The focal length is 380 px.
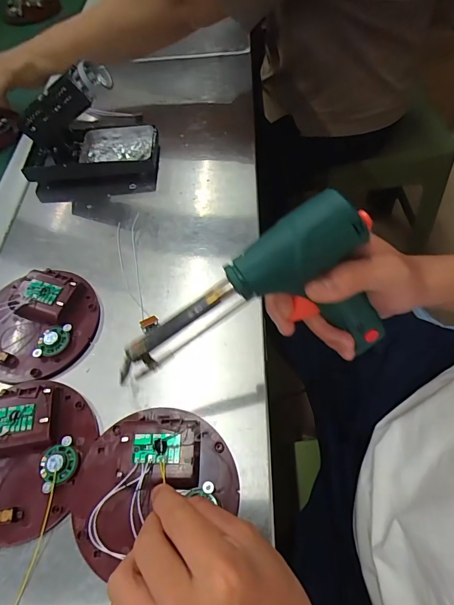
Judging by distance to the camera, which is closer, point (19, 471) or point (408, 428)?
point (19, 471)

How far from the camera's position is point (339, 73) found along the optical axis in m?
0.714

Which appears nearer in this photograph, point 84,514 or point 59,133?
point 84,514

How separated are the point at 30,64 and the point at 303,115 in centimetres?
51.4

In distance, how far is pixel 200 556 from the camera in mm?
196

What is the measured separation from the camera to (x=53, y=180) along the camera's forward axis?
488mm

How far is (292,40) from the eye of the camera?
656 millimetres

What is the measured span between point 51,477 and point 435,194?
107.1cm

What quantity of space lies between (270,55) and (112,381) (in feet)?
2.605

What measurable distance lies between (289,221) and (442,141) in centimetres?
87.6

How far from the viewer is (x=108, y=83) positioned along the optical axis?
440 millimetres

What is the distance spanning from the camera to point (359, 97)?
750 millimetres

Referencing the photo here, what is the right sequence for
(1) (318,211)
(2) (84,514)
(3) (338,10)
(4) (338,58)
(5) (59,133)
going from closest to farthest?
(1) (318,211) < (2) (84,514) < (5) (59,133) < (3) (338,10) < (4) (338,58)

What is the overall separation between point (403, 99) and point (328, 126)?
5.90 inches

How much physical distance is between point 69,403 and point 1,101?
1.545 ft

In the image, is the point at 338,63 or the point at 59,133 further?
the point at 338,63

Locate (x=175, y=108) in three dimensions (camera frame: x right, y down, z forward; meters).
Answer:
(-0.095, -0.362, 0.701)

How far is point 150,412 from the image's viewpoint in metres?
0.315

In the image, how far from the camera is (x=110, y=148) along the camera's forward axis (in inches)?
20.26

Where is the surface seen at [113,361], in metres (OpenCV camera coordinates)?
(-0.108, 0.056, 0.355)

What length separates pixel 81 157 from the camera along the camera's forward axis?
0.505 m

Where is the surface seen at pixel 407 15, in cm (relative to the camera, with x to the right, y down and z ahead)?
(30.4, -48.2, 63.0)

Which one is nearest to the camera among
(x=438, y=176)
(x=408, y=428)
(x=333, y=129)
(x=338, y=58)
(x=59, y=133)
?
(x=408, y=428)
